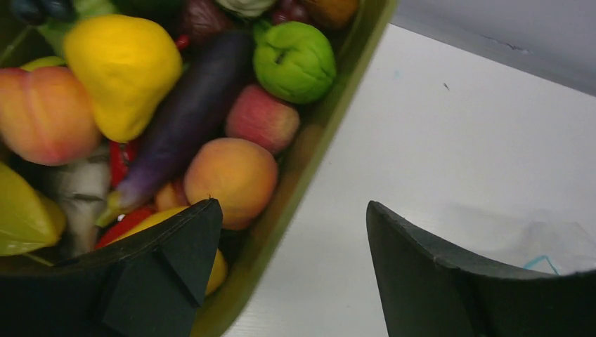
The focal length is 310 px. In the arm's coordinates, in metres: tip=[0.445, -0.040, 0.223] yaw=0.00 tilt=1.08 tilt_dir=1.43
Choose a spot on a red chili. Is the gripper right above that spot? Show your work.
Red chili: at (119, 227)
Where the gripper would land: (272, 210)
Gap right in the picture ≈ -0.118 m
Gap up in the picture ≈ -0.014 m
Picture right, in the arm's axes = (cos(yaw), sin(yaw)) = (cos(0.00), sin(0.00)) = (1.000, 0.000)
Picture up, in the arm's axes = (-sin(yaw), cos(yaw)) = (0.000, 1.000)
Move = gap right × picture right + gap up × picture up = -0.118 × (1.000, 0.000) + (-0.014) × (0.000, 1.000) = (-0.118, -0.014) m
Target = tip + move = (0.445, -0.040) + (-0.118, -0.014) = (0.327, -0.054) m
Distance to move = √((-0.118)² + (-0.014)²) = 0.119 m
Lined up (within 0.02 m)? 0.119 ≥ 0.02, so no
